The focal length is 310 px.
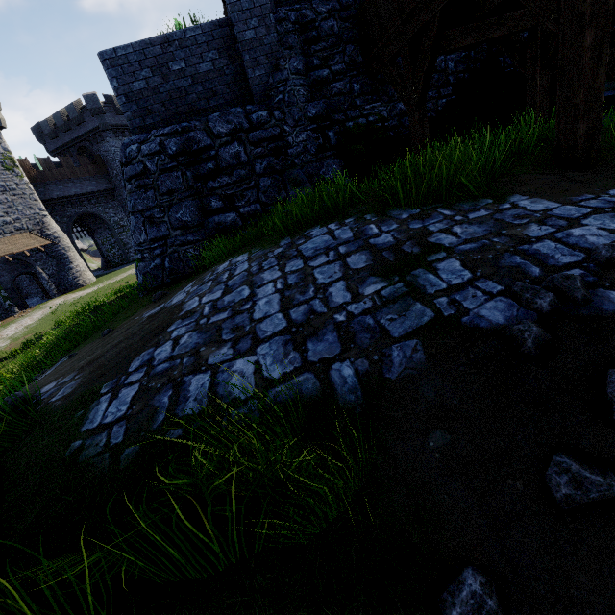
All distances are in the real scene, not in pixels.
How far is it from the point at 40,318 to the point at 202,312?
2448 centimetres

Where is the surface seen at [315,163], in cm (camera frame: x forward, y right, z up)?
(826, 22, 386)

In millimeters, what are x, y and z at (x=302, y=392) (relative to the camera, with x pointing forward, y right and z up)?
(1993, -34, -551)

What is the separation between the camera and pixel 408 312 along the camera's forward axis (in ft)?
7.31

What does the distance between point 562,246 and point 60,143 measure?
49359 millimetres

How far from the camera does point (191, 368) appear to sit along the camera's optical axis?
2428mm

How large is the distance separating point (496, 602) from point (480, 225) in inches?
106

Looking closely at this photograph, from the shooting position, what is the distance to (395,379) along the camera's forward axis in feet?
6.14

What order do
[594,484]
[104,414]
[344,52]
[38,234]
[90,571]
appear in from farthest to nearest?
[38,234], [344,52], [104,414], [90,571], [594,484]

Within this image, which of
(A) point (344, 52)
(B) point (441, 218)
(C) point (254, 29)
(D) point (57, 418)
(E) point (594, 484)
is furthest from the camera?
(A) point (344, 52)

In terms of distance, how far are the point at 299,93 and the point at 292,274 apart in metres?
7.00

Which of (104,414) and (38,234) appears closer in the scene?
(104,414)

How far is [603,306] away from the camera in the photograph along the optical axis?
5.76ft

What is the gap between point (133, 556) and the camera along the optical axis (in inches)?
59.4

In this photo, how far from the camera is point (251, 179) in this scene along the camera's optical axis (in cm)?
814

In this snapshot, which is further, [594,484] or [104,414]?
[104,414]

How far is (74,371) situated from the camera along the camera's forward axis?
11.8 ft

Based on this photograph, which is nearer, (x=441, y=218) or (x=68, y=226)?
(x=441, y=218)

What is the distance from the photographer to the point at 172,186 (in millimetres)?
7531

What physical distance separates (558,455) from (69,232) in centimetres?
4127

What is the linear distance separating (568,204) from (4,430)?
5.46 metres

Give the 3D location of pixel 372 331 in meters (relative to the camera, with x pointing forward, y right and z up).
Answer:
(2.20, 0.46, -0.17)

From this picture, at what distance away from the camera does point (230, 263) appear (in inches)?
181
